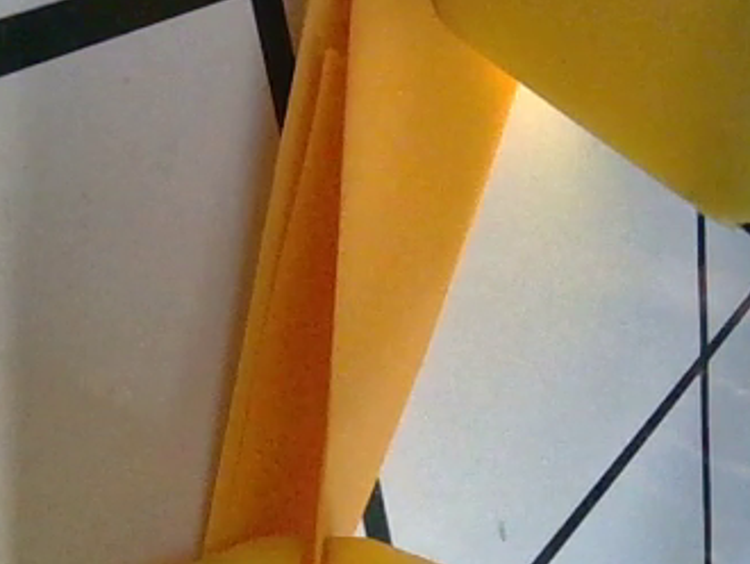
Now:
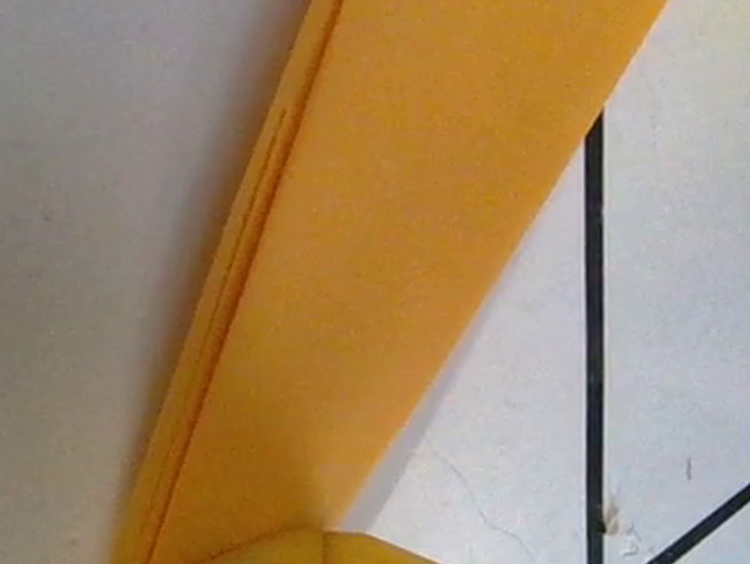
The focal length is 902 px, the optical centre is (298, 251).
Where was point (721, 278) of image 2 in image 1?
[511, 330]
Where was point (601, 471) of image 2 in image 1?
out of view
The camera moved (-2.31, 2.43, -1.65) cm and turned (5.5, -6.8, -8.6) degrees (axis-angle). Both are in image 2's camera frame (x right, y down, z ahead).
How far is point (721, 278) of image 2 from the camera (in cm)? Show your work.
Same point in image 1: (511, 330)
Lens distortion: small
With the camera's turn undone = (511, 330) rotated by (-5.5, 6.8, 8.6) degrees = (610, 464)
Disparity in y = 464 - 278 = 186 px
Pixels from centre = 464 - 251 = 213 px
Depth = (focal length · move down - pixels from centre · move ahead) / disparity = (902 · 2.43 - 213 · (-1.65)) / 186 = (2191.86 - (-351.45)) / 186 = 2543.31 / 186 = 13.7 cm
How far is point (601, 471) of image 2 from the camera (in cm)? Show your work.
Same point in image 1: out of view, so can't triangulate
Depth ≈ 12.5 cm
